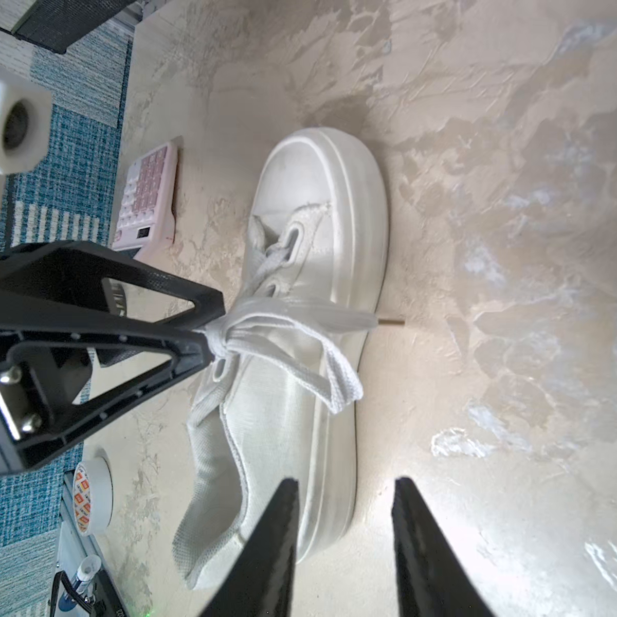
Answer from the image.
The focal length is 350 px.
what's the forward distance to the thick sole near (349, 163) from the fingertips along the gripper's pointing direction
14.2 cm.

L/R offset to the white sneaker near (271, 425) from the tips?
Left by 3.6 cm.

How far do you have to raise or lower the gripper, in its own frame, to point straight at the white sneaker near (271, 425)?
Down by 4.2 cm.

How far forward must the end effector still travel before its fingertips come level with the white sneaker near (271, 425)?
7.0 cm.

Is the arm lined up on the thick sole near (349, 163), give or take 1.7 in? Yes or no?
No.

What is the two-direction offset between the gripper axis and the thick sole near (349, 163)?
Right by 0.4 cm / up by 6.6 cm.

